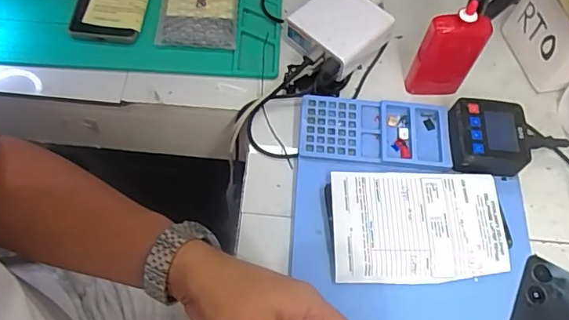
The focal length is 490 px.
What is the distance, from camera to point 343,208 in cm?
44.4

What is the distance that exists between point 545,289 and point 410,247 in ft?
0.413

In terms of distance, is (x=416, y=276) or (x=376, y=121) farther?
(x=376, y=121)

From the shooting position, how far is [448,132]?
48.3cm

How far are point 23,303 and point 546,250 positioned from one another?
460 millimetres

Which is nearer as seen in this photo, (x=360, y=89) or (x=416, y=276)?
(x=416, y=276)

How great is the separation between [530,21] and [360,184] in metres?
0.271

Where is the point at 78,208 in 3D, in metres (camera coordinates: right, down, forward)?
(-0.170, 0.040, 0.401)

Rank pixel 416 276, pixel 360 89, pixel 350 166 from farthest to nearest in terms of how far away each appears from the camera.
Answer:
1. pixel 360 89
2. pixel 350 166
3. pixel 416 276

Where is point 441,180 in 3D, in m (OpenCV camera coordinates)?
(0.150, 0.019, 0.466)

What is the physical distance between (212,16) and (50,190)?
0.851 ft

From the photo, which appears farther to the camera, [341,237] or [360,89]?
[360,89]

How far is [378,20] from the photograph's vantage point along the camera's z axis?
20.68 inches

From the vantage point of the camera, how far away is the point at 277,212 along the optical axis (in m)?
0.468

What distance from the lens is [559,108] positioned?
1.768ft

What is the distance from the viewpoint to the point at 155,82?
1.734 feet

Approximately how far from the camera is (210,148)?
0.590 metres

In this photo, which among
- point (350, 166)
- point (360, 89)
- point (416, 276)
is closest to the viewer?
point (416, 276)

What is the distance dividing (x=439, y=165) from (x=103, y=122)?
0.369 meters

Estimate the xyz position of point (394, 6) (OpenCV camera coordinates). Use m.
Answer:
(0.137, -0.190, 0.604)

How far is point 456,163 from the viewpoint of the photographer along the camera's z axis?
46.7 centimetres

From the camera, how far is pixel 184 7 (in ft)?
1.805

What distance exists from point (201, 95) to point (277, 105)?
0.081m
